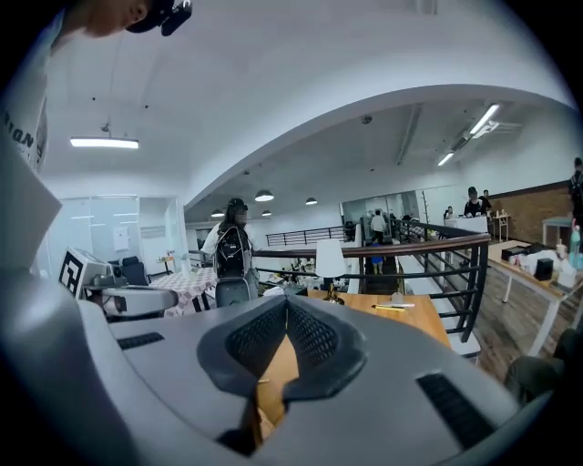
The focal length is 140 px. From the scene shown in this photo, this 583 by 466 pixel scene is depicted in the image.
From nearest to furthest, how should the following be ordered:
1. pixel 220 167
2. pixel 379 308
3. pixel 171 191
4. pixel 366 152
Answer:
1. pixel 379 308
2. pixel 220 167
3. pixel 171 191
4. pixel 366 152

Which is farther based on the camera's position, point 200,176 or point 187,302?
point 200,176

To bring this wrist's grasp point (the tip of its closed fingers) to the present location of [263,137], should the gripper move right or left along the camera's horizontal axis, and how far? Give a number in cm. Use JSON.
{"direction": "left", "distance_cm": 28.3}

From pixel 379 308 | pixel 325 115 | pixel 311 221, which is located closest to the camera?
pixel 379 308

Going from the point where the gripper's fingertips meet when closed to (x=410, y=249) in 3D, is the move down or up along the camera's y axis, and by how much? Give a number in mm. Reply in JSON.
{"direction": "down", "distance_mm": 89}

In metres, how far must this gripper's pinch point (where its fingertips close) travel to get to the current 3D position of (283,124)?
1.584

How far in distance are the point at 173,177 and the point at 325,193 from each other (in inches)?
218.54

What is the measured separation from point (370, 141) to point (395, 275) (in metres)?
4.093

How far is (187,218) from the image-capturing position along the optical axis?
16.520 ft

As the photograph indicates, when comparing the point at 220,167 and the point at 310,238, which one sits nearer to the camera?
the point at 220,167

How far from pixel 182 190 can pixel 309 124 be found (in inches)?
134.00

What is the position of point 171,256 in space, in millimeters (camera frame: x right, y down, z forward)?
(-3766, 866, 3565)

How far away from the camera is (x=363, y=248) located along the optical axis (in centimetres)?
99.0

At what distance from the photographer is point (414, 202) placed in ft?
14.163

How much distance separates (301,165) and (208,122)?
320.0cm

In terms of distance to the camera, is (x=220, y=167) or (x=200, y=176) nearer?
(x=220, y=167)

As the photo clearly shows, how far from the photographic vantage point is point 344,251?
1072 millimetres

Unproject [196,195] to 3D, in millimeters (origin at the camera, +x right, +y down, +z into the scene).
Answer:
(-1938, -709, 2500)

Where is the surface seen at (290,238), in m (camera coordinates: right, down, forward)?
(0.035, 0.503, 7.825)

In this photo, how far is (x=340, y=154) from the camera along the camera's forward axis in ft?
13.119

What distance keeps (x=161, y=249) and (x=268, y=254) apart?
4583mm

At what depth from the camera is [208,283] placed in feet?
4.355

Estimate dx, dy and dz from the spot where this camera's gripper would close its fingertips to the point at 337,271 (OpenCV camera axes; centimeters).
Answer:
(23.7, 15.1, 51.5)

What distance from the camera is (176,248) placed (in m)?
3.041

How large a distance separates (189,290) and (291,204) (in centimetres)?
607.0

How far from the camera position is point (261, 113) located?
1.375 metres

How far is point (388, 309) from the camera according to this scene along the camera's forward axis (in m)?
0.543
